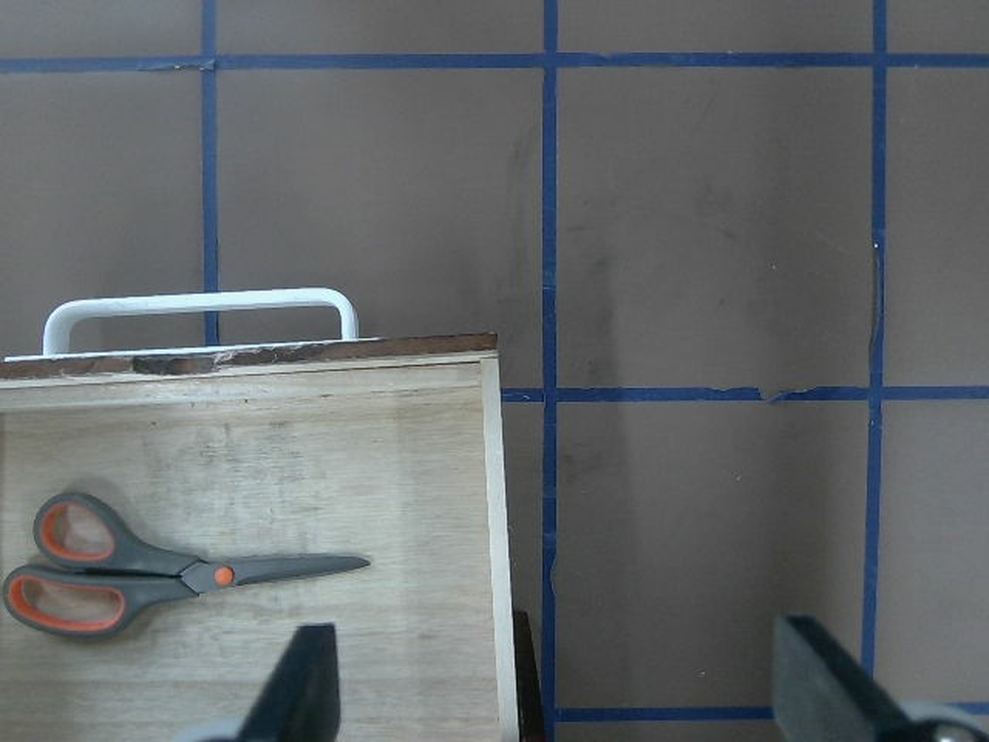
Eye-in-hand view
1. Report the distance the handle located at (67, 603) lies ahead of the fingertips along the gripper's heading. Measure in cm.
22.8 centimetres or so.
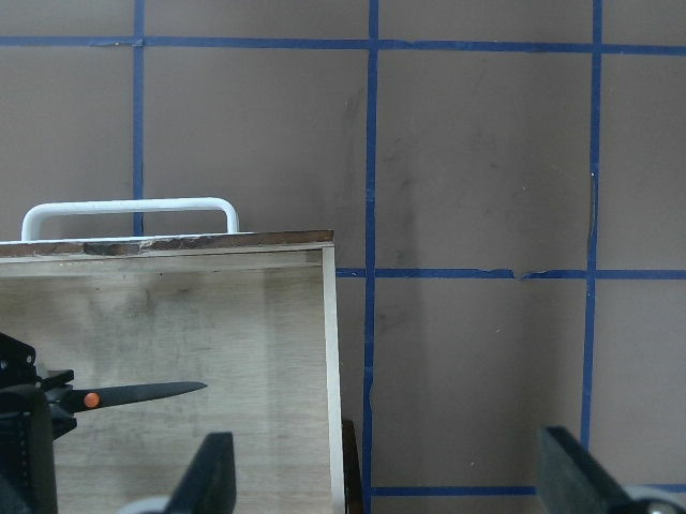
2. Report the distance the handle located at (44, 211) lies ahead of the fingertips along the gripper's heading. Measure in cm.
22.6 centimetres or so.
